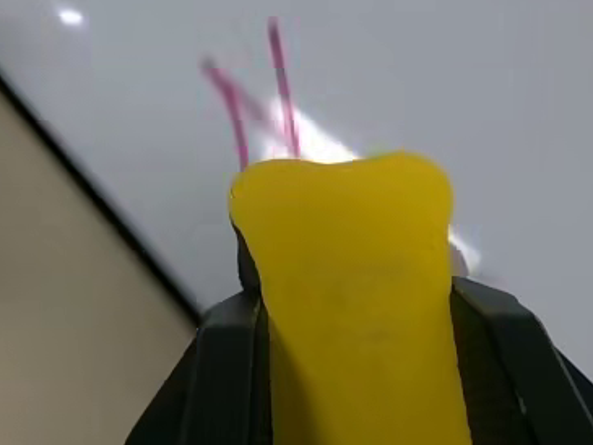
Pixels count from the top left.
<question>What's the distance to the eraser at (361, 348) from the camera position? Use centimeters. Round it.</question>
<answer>~9 centimeters.</answer>
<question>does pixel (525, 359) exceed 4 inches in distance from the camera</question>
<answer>No.</answer>
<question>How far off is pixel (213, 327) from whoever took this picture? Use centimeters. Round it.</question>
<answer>~8 centimeters.</answer>
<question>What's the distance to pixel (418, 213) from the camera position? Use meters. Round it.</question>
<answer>~0.10 meters.</answer>
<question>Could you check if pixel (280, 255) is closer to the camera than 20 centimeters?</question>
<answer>Yes.</answer>
